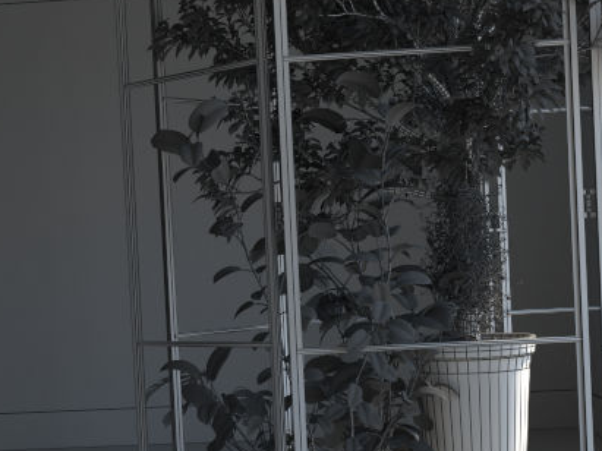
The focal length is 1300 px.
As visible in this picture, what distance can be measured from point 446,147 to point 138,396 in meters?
1.66

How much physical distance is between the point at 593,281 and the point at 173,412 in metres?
5.19

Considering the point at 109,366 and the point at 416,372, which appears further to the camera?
the point at 109,366

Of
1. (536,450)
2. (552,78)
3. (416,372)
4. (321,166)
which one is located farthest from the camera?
(536,450)

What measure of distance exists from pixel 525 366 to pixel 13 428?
6.15 m

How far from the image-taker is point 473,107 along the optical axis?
531cm

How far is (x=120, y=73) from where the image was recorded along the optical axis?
554cm

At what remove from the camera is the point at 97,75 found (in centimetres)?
1088

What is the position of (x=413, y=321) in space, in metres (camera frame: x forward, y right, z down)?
(5.44, 0.47, 0.40)

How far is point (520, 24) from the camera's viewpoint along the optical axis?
497cm

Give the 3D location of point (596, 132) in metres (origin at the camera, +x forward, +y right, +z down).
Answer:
(5.00, 1.10, -0.34)

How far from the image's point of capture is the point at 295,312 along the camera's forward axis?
4989 millimetres

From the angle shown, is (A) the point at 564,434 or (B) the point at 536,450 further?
(A) the point at 564,434

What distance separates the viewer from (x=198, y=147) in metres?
4.88

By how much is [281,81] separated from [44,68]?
6.29 metres

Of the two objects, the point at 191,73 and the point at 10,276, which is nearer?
the point at 191,73

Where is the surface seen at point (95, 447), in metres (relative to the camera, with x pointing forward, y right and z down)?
(10.75, -1.72, 1.87)

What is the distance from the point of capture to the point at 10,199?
1086 cm

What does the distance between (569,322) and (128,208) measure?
20.1 ft

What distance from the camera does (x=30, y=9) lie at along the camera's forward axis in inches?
429

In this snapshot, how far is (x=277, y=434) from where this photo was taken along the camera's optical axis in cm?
500

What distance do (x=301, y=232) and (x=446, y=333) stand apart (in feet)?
2.60

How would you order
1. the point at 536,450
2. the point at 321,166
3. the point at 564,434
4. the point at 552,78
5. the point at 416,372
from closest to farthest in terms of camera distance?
the point at 552,78 → the point at 416,372 → the point at 321,166 → the point at 536,450 → the point at 564,434
